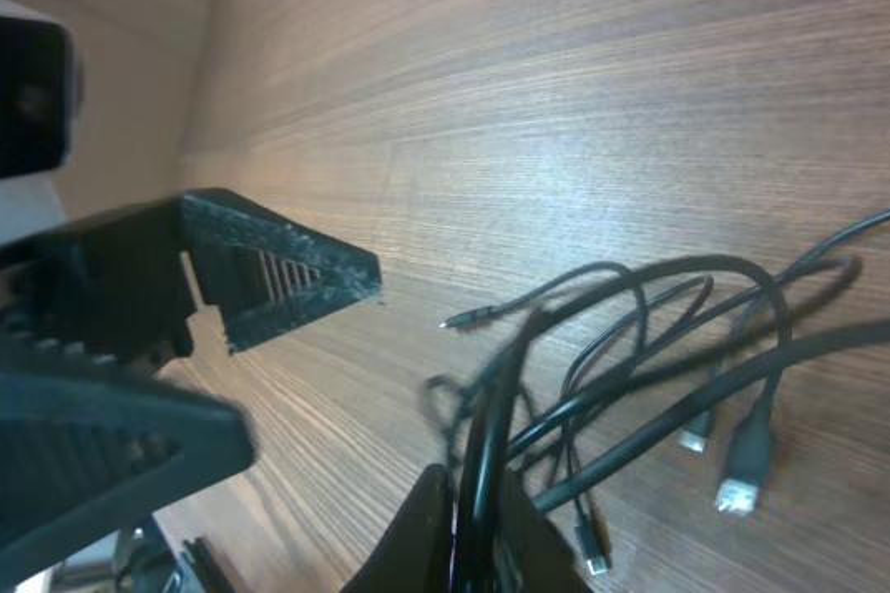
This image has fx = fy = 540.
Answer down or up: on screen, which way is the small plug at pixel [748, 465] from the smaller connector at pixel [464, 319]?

Down

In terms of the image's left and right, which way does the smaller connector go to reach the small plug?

Right

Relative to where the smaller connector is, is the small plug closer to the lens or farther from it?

Closer

